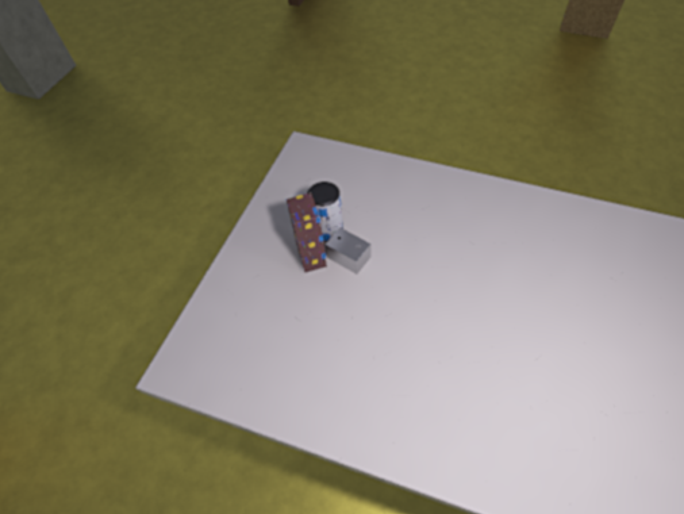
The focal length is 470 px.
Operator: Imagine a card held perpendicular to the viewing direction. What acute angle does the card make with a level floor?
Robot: 35°
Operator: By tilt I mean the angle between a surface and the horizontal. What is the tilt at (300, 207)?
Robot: 0°
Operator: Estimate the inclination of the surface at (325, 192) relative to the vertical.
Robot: 90°
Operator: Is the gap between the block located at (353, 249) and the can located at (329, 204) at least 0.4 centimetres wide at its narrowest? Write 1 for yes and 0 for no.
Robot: 1
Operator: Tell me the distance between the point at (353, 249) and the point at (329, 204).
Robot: 10.1 centimetres
